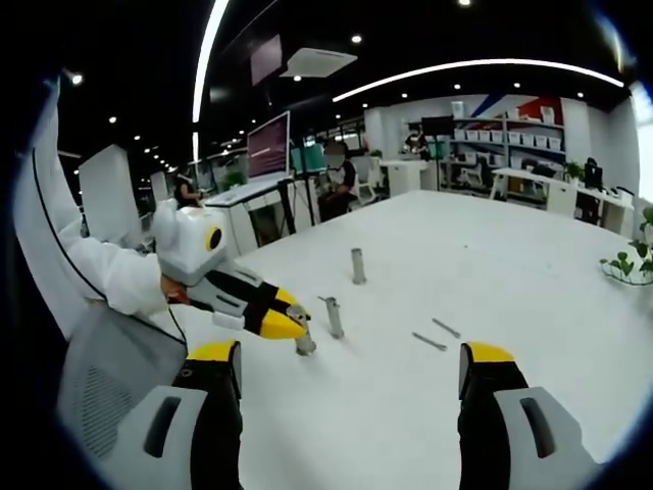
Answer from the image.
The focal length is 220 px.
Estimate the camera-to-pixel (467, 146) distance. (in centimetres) 410.3 cm
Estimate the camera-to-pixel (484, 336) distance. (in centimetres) 22.7 cm
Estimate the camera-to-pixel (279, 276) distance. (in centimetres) 46.1 cm
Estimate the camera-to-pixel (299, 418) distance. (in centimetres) 17.4 cm
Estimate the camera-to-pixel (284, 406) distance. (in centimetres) 18.7 cm
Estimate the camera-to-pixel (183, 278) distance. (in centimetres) 17.0 cm
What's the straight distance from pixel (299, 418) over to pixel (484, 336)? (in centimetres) 24.7 cm
